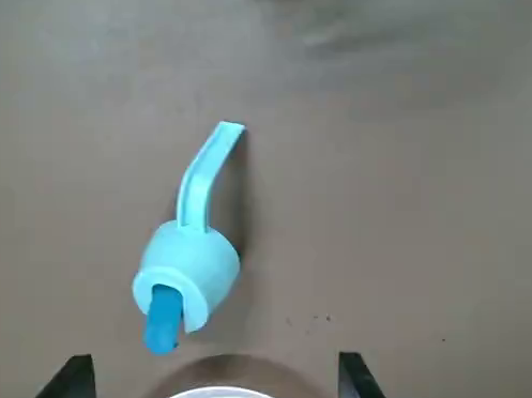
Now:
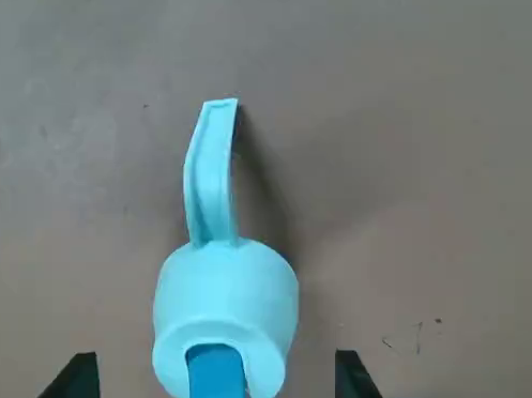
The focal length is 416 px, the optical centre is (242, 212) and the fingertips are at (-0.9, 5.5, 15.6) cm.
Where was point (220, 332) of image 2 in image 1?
[174, 281]
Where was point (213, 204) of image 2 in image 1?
[196, 201]
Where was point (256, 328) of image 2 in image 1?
[195, 286]
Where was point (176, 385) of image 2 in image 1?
[142, 303]
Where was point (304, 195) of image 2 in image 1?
[270, 207]
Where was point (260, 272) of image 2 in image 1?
[213, 253]
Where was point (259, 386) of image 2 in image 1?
[191, 320]
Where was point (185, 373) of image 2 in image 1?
[149, 297]
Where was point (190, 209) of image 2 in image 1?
[180, 199]
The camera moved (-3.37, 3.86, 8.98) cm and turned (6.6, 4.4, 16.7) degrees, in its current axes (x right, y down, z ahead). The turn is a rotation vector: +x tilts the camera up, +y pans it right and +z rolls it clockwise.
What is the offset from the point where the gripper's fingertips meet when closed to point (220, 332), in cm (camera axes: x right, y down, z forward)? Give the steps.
Match in image 1: (174, 281)
Lens distortion: small
Corrected for the turn = (174, 281) rotated by (-6.6, -4.4, -16.7) degrees = (170, 354)
Disparity in x = 170 - 220 = -50 px
Pixels from centre = 170 - 242 = -72 px
Depth = (focal length × move right - pixels from centre × move ahead) / disparity = (416 × (-3.37) - (-72) × 8.98) / (-50) = (-1401.92 - (-646.56)) / (-50) = -755.36 / (-50) = 15.1 cm
Right of the camera = (x - centre x) × depth / focal length = (220 - 242) × 15.1 / 416 = -0.8 cm
Down from the camera = (y - centre y) × depth / focal length = (332 - 212) × 15.1 / 416 = 4.4 cm
Offset = (right, down, depth) - fingertips = (-0.8, 4.4, 15.1) - (-0.9, 5.5, 15.6) = (0.1, -1.1, -0.5) cm
Is that point where the fingertips would close? maybe
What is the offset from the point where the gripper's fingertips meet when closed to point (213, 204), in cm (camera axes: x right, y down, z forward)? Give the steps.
Match in image 1: (196, 201)
Lens distortion: small
Corrected for the turn = (196, 201) rotated by (-6.6, -4.4, -16.7) degrees = (169, 267)
Disparity in y = 267 - 204 = 63 px
Pixels from centre = 267 - 212 = 55 px
Depth = (focal length × move down - pixels from centre × move ahead) / disparity = (416 × 3.86 - 55 × 8.98) / 63 = (1605.76 - 493.9) / 63 = 1111.86 / 63 = 17.6 cm
Right of the camera = (x - centre x) × depth / focal length = (213 - 242) × 17.6 / 416 = -1.2 cm
Down from the camera = (y - centre y) × depth / focal length = (204 - 212) × 17.6 / 416 = -0.3 cm
Offset = (right, down, depth) - fingertips = (-1.2, -0.3, 17.6) - (-0.9, 5.5, 15.6) = (-0.3, -5.8, 2.0) cm
Is that point where the fingertips would close? no
